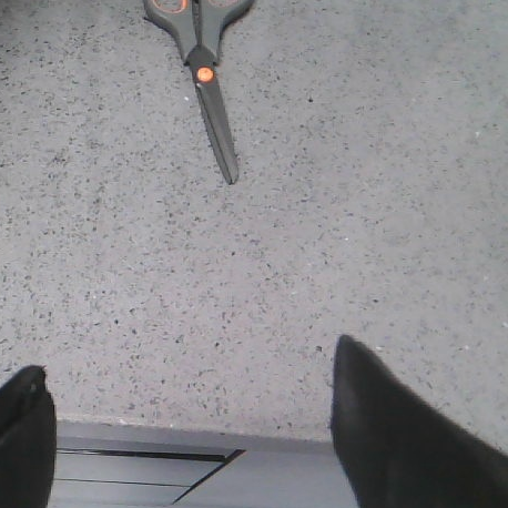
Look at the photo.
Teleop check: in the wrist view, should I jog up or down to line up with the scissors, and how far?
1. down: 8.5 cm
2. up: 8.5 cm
2
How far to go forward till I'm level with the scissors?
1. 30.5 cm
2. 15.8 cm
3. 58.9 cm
1
